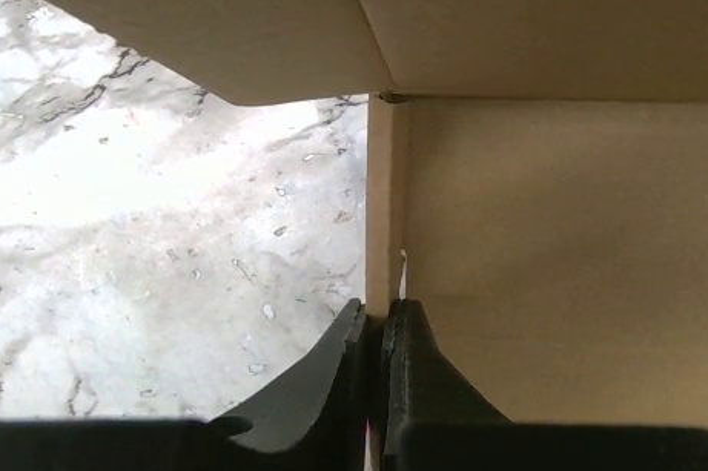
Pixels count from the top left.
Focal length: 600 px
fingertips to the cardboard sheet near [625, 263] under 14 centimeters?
yes
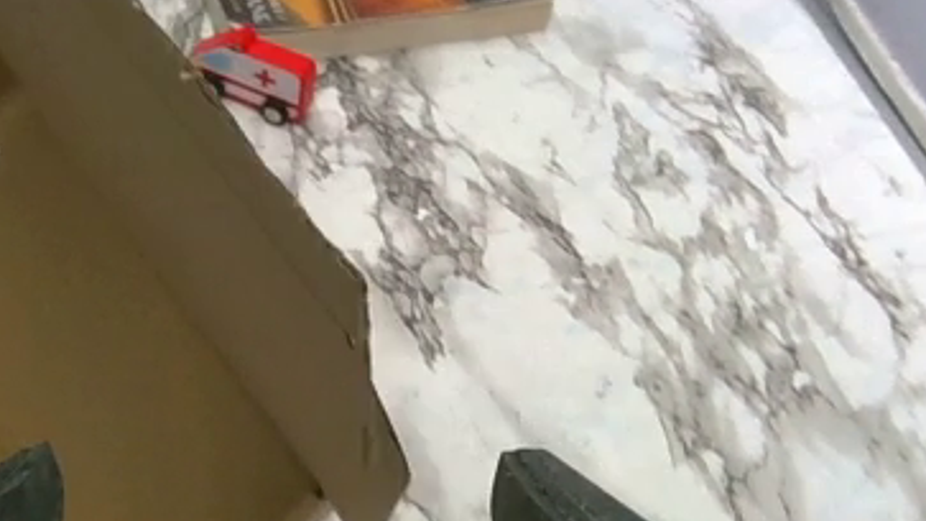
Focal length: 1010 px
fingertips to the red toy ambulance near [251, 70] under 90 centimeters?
yes
